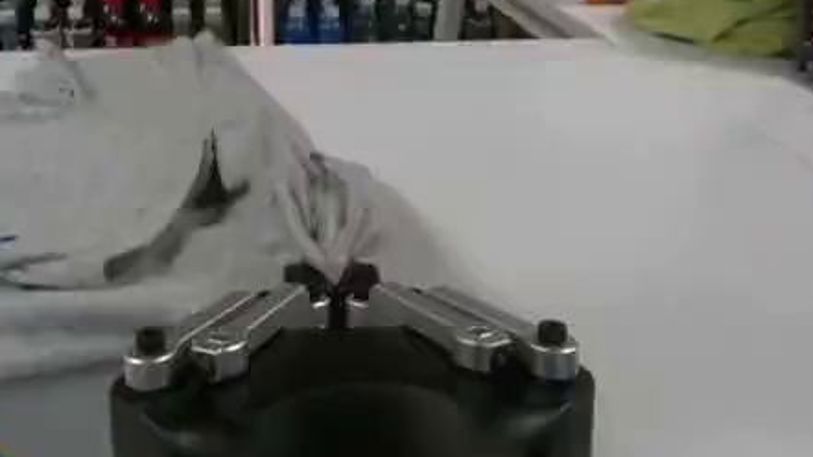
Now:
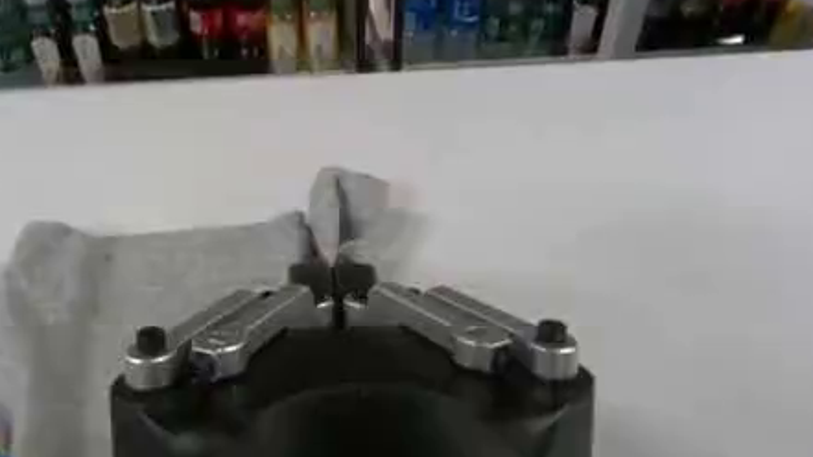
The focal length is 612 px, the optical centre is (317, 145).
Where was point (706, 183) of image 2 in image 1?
[392, 91]
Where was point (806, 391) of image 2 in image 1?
[396, 150]
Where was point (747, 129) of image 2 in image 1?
[423, 72]
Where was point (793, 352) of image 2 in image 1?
[398, 140]
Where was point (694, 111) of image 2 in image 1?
[400, 64]
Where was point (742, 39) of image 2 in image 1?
hidden
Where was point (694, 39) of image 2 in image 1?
hidden
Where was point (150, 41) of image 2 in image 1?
hidden
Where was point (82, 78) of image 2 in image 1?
hidden
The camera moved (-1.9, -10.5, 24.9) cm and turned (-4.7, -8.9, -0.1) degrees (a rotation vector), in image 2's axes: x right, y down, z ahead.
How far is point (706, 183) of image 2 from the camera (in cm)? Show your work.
Match in image 1: (392, 91)
Lens distortion: small
Corrected for the turn = (392, 91) rotated by (4.7, 8.9, 0.1) degrees = (493, 37)
Parallax in x = 493 - 706 = -213 px
Pixels from centre = 493 - 317 = 176 px
Depth = (focal length × move right - pixels from centre × move ahead) / parallax = (612 × (-1.9) - 176 × 24.9) / (-213) = (-1162.8 - 4382.4) / (-213) = -5545.2 / (-213) = 26.0 cm
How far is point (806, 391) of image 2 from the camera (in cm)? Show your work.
Match in image 1: (396, 150)
Lens distortion: small
Corrected for the turn = (396, 150) rotated by (4.7, 8.9, 0.1) degrees = (496, 99)
Parallax in x = 496 - 806 = -310 px
Pixels from centre = 496 - 317 = 179 px
Depth = (focal length × move right - pixels from centre × move ahead) / parallax = (612 × (-1.9) - 179 × 24.9) / (-310) = (-1162.8 - 4457.1) / (-310) = -5619.9 / (-310) = 18.1 cm
